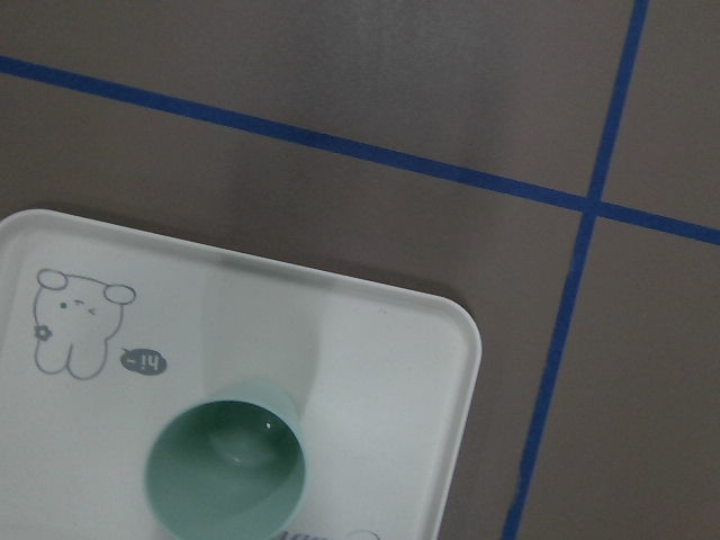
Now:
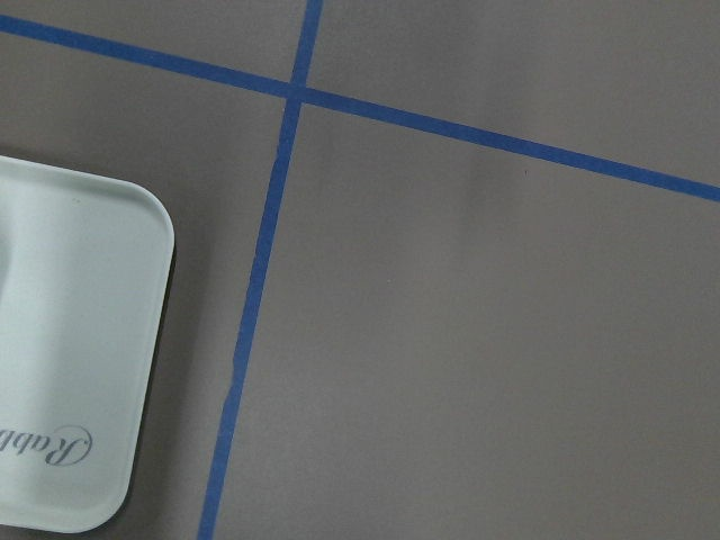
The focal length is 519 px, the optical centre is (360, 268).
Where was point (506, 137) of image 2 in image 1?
out of view
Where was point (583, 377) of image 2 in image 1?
out of view
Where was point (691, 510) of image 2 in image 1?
out of view
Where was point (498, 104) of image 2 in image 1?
out of view
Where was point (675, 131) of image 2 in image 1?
out of view
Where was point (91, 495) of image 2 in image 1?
out of view
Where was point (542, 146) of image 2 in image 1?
out of view
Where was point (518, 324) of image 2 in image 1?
out of view
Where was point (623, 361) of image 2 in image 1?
out of view
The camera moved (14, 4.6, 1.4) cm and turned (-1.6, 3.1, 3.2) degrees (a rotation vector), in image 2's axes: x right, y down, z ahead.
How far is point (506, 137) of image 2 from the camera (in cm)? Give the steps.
In image 1: out of view, so can't triangulate
Estimated depth ≈ 35.5 cm
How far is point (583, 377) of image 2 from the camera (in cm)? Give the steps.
In image 1: out of view, so can't triangulate
Estimated depth ≈ 37.0 cm
